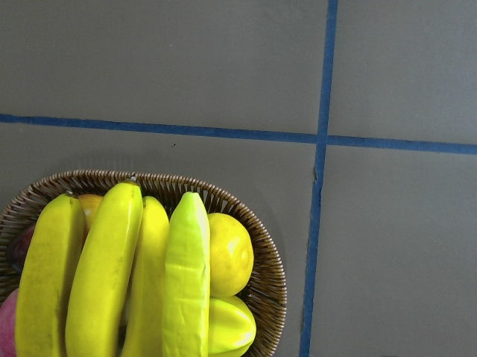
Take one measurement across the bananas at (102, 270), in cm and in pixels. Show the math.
Physical size ≈ 4.1 cm
Edge pixels: (77, 266), (129, 275)
Apparent size = √((129 − 77)² + (275 − 266)²) = 53 px
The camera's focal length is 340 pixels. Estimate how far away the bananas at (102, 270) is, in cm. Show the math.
Depth = focal length × physical size ÷ apparent size = 340 × 4.1 ÷ 53 = 26.3 cm
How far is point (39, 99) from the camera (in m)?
0.399
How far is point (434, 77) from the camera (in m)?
0.354
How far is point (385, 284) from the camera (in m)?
0.357
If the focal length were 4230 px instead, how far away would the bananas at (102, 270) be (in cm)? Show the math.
Depth = focal length × physical size ÷ apparent size = 4230 × 4.1 ÷ 53 = 327.2 cm
